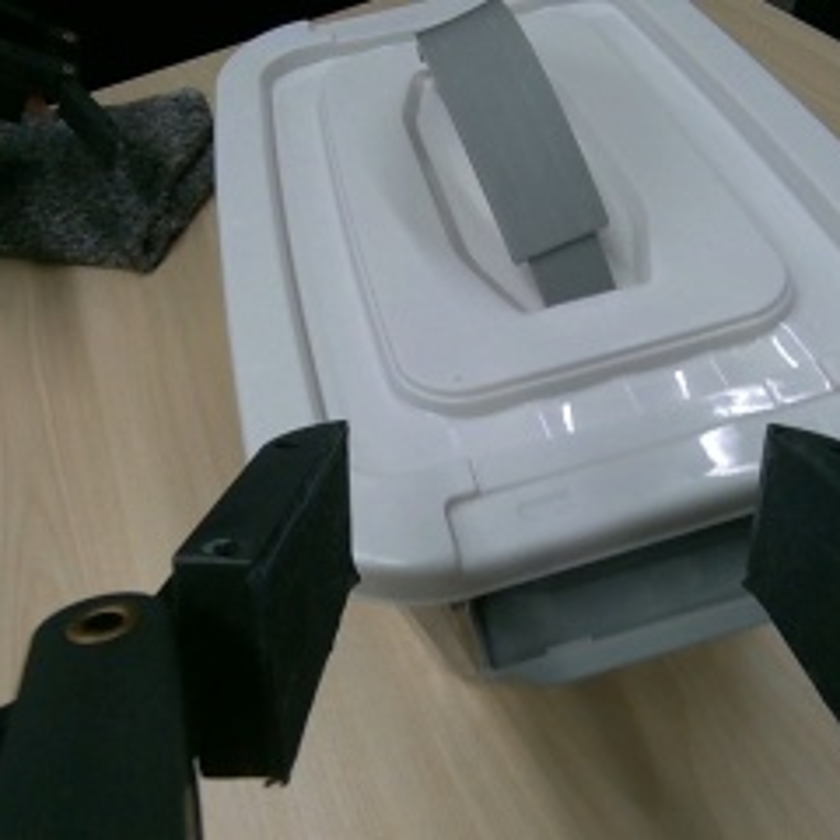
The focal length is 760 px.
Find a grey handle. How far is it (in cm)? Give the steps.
Position in the image: (519, 148)
Opposite edges: (478, 176), (571, 135)
Apparent size = sqrt((571 - 478)**2 + (176 - 135)**2) = 102 px
Physical size ~ 2.4 cm
Distance = focal length * physical size / apparent size = 760 * 2.4 / 102 = 17.9 cm
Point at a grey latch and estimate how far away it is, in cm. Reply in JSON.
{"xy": [621, 614], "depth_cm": 15.7}
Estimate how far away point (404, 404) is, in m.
0.17
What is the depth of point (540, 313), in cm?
17.9
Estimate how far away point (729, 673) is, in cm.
25.3
